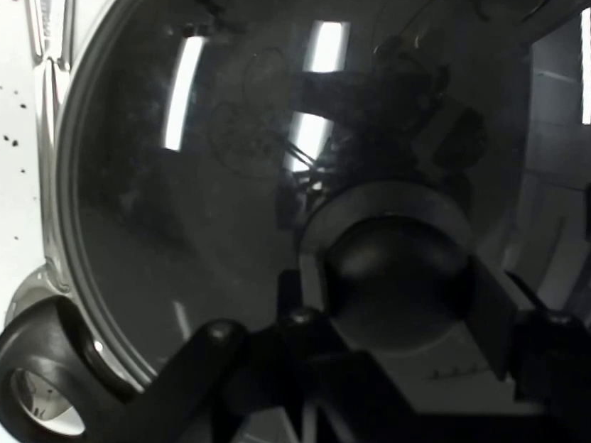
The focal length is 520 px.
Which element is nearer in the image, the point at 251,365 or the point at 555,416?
the point at 555,416

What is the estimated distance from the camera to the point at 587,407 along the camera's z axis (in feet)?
0.292

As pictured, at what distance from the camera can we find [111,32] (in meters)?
0.197

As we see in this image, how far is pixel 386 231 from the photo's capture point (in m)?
0.161

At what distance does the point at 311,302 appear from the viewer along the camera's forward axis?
13.6cm

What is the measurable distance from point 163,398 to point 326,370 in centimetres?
3.1

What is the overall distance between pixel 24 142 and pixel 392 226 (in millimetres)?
273

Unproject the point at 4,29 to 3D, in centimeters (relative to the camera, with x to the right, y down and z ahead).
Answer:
(-17.1, -11.3, 31.0)

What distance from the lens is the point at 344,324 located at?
0.537 ft

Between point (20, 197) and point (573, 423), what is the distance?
1.161 feet

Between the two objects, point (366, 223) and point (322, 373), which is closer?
point (322, 373)

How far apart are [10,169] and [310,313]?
294mm

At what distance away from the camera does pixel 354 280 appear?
0.525 ft

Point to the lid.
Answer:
(161, 207)

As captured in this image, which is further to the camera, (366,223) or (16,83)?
(16,83)

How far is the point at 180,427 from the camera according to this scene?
8.9 centimetres

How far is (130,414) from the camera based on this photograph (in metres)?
0.093

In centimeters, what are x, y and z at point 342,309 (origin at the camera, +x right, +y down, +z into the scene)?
(1.5, 2.8, 16.3)
